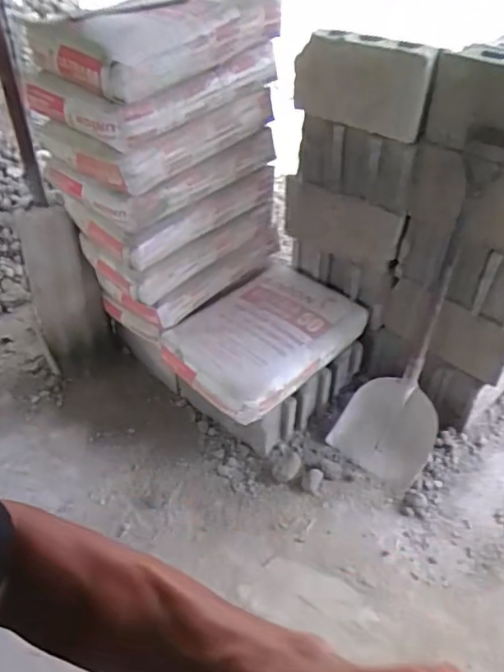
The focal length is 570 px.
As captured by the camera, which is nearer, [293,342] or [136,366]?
[293,342]

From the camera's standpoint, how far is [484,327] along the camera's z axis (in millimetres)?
1558

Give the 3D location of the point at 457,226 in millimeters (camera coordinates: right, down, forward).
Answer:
(534, -284, 1504)

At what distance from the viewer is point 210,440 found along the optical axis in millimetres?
1754

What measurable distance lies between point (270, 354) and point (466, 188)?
66.3 cm

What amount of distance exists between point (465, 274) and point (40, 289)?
1.297 m

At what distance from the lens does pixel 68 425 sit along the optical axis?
1.829 metres

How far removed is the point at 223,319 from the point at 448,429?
745 mm

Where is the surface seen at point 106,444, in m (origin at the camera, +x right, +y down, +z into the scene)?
(-0.451, 0.337, 1.766)

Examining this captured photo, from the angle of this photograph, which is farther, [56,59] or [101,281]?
[101,281]

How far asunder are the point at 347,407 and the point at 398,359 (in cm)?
21.6

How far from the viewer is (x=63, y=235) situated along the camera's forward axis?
1718 millimetres

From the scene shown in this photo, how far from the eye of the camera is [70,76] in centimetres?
127.1

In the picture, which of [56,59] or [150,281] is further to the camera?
[150,281]

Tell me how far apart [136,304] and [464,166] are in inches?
38.11

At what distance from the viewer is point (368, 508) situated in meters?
1.584

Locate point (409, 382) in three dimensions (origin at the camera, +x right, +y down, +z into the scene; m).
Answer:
(0.466, 0.140, 1.708)

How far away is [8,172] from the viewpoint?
2.415 m

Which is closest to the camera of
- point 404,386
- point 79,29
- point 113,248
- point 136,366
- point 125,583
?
point 125,583

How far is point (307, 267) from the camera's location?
1.934m

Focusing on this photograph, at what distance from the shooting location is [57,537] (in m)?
0.363

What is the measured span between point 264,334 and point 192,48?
754mm

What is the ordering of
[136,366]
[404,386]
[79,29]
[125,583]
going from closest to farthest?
[125,583]
[79,29]
[404,386]
[136,366]
